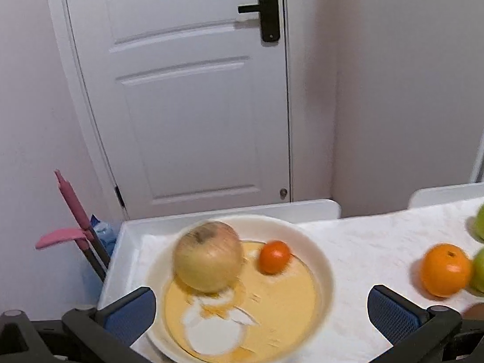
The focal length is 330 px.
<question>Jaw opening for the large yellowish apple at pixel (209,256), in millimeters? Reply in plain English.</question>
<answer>The physical width of the large yellowish apple at pixel (209,256) comes out to 71 millimeters.</answer>
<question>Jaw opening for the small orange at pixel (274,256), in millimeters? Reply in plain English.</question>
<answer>The physical width of the small orange at pixel (274,256) comes out to 40 millimeters.</answer>
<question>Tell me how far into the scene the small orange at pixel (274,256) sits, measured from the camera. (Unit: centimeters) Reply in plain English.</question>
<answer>The small orange at pixel (274,256) is at a depth of 34.1 centimeters.</answer>
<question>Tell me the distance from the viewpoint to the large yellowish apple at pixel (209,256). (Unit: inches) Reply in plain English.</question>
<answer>The distance between the lens and the large yellowish apple at pixel (209,256) is 12.0 inches.</answer>
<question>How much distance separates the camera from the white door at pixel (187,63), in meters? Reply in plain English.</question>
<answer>In camera coordinates, the white door at pixel (187,63) has a depth of 1.054 meters.</answer>
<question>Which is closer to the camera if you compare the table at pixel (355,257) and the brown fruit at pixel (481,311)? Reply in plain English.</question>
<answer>Out of the table at pixel (355,257) and the brown fruit at pixel (481,311), closest to the camera is the brown fruit.</answer>
